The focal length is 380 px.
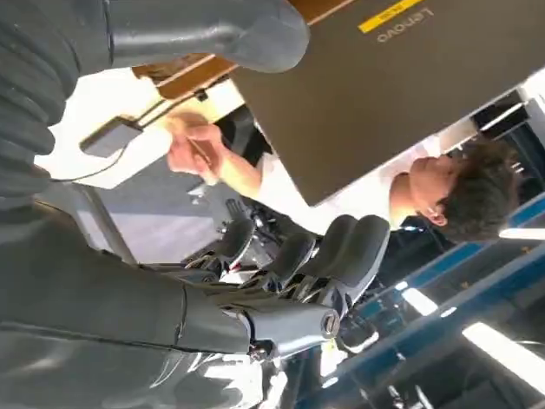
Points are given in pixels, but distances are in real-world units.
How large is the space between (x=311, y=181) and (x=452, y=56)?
0.586 ft

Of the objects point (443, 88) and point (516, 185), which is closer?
point (443, 88)

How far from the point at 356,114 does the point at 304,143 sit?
57 mm

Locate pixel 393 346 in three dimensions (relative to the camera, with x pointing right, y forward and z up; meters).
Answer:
(1.180, 3.537, -1.386)

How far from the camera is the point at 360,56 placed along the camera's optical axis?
370 mm

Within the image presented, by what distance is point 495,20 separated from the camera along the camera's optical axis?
13.36 inches

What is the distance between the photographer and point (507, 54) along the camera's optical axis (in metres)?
0.324

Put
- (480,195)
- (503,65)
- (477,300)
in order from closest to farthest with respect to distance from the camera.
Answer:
(503,65) → (480,195) → (477,300)

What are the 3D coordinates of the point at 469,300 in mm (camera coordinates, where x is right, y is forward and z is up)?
(1905, 3459, -927)

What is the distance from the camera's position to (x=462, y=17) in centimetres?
35.1

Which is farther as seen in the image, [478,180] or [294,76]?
[478,180]

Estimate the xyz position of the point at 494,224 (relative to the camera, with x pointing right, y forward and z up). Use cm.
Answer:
(50.4, 80.8, -4.5)

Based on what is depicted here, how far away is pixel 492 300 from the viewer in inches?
137.77

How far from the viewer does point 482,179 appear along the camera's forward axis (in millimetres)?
790

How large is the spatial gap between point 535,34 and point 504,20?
3.1 cm

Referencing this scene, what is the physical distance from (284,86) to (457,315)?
3.812 metres

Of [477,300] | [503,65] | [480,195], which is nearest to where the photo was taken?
[503,65]

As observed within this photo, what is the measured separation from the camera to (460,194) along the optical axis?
813mm

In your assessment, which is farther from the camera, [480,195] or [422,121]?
[480,195]

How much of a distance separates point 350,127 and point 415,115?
0.195 feet

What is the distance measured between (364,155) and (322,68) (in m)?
0.110

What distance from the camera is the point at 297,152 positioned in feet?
1.172

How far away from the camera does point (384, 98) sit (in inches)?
13.66
